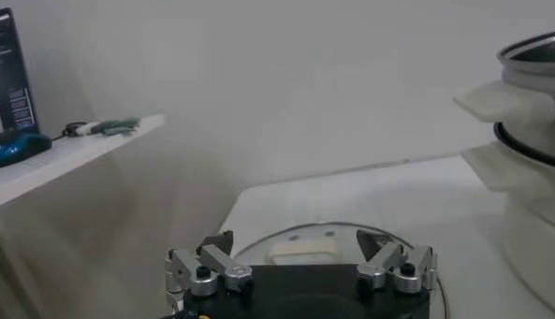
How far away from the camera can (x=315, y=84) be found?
0.619 metres

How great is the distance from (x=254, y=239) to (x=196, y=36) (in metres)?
0.421

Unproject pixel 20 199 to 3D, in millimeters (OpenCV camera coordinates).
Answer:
(-730, 114, 864)

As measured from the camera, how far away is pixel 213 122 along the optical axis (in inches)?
26.98

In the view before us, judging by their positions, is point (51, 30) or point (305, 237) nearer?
point (305, 237)

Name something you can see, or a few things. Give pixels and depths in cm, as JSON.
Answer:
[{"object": "steamer", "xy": [538, 92], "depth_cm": 22.3}]

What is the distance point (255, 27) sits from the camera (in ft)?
1.977

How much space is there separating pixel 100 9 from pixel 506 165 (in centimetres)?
75.4

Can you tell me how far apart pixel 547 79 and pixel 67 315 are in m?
1.314

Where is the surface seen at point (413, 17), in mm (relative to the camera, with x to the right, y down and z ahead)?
(239, -250, 545)

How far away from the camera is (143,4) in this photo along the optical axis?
24.65 inches

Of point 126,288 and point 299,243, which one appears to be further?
point 126,288

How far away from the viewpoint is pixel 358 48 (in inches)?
22.88

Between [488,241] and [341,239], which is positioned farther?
[341,239]

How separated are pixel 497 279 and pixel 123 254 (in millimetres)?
879

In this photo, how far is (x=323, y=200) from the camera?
0.566 meters

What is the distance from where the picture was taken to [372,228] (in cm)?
44.5

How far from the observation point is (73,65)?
0.696m
